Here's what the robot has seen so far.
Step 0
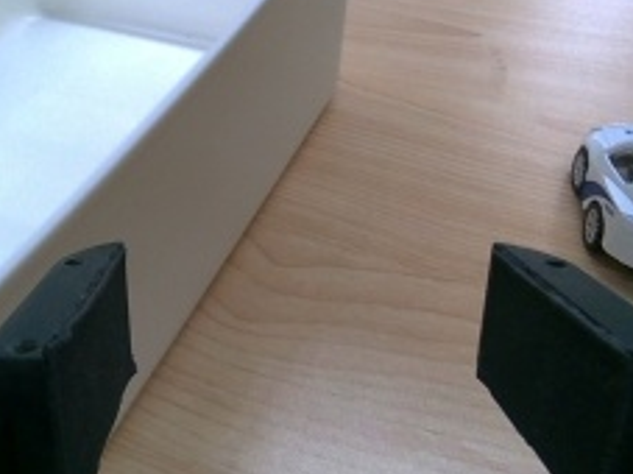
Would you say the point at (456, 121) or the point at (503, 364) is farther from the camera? The point at (456, 121).
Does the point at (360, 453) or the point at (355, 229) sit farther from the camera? The point at (355, 229).
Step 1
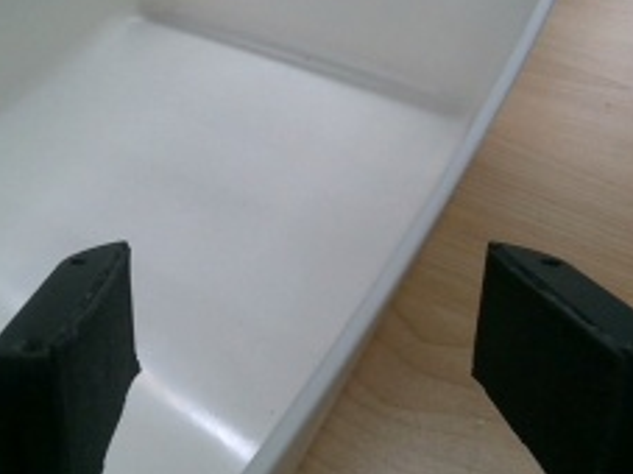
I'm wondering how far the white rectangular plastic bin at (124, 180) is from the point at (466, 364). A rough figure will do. 0.14 m.
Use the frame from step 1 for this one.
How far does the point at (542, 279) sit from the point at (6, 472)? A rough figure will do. 0.07 m.
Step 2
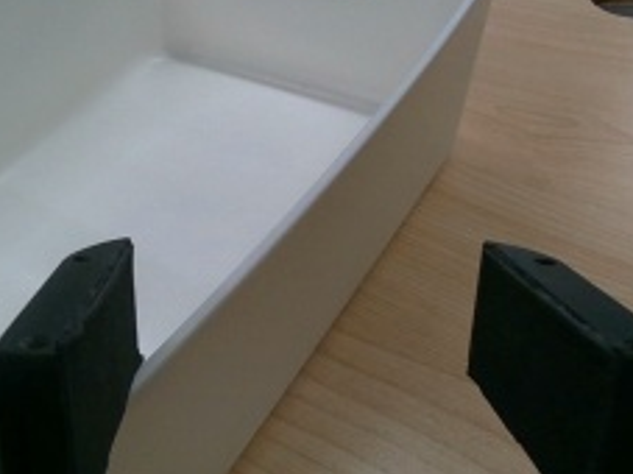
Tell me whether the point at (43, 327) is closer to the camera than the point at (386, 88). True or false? True.
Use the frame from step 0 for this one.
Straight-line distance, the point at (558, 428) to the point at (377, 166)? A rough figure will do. 0.17 m.
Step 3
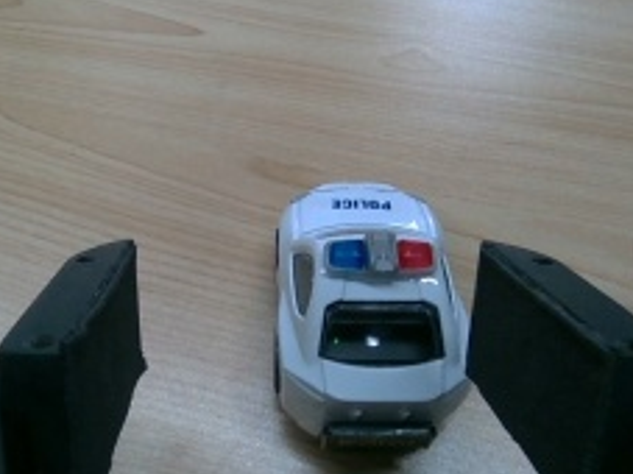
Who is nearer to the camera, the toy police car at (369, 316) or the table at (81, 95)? The toy police car.
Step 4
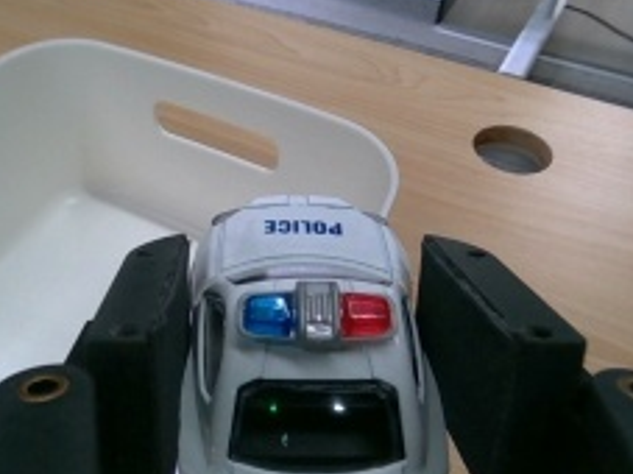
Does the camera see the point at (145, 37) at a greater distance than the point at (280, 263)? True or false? True.
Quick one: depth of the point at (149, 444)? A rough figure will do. 0.07 m.
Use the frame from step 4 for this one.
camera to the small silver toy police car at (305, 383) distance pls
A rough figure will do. 0.08 m.
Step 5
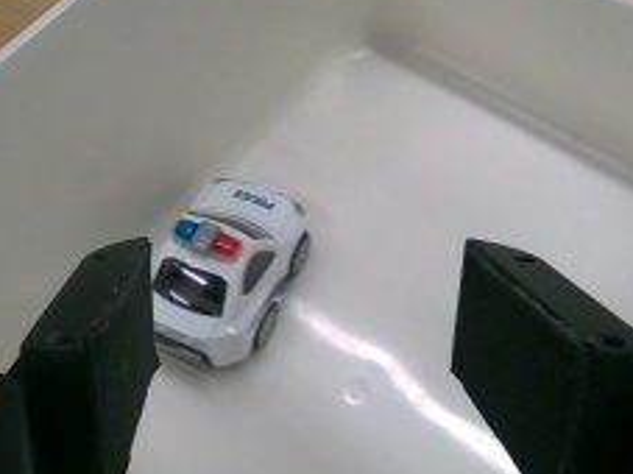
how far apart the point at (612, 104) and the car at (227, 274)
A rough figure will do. 0.14 m.
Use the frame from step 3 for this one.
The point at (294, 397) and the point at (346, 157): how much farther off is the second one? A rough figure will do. 0.06 m.
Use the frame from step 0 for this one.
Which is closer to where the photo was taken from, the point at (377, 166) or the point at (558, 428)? The point at (558, 428).
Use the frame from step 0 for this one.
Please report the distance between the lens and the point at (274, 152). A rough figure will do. 0.21 m.
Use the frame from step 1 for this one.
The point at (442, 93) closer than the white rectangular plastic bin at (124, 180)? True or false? False.
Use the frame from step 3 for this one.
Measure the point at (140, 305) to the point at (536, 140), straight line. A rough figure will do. 0.13 m.
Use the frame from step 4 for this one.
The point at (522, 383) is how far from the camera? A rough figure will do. 0.07 m.
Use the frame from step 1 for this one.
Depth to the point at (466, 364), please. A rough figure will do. 0.19 m.
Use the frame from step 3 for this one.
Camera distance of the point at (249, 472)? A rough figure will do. 0.13 m.
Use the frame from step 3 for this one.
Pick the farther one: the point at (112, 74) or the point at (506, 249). The point at (112, 74).
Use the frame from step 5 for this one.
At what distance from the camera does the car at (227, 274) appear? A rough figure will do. 0.18 m.
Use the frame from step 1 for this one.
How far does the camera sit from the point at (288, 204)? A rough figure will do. 0.23 m.
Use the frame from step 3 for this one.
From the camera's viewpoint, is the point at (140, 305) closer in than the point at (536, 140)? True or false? True.
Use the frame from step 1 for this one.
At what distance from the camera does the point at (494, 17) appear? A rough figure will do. 0.24 m.
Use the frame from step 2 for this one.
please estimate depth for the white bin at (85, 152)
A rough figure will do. 0.29 m.
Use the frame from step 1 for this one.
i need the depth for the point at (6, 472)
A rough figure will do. 0.06 m.
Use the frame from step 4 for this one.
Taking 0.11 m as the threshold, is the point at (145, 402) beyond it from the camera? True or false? False.
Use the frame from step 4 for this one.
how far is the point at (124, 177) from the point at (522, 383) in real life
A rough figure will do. 0.29 m.
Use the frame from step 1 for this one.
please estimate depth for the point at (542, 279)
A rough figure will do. 0.09 m.
